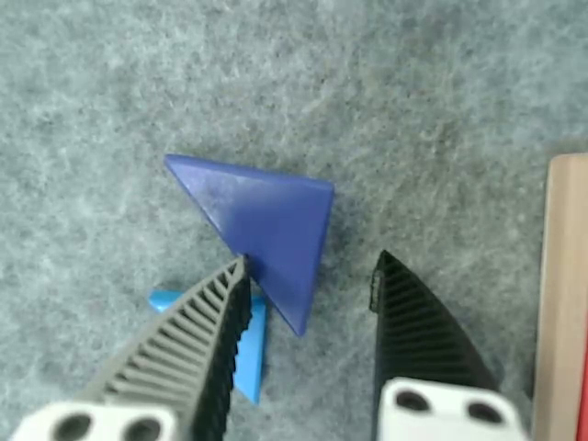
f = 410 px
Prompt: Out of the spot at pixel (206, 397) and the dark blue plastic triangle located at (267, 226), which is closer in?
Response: Going with the spot at pixel (206, 397).

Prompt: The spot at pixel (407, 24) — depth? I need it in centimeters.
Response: Its depth is about 10.6 cm.

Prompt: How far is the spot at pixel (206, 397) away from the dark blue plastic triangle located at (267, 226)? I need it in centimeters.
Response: Just about 4.5 cm.

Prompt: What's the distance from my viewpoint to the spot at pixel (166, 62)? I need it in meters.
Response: Around 0.106 m.

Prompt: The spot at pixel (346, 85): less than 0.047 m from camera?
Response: No.

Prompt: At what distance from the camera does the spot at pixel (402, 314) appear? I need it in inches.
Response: About 3.7 in from the camera.

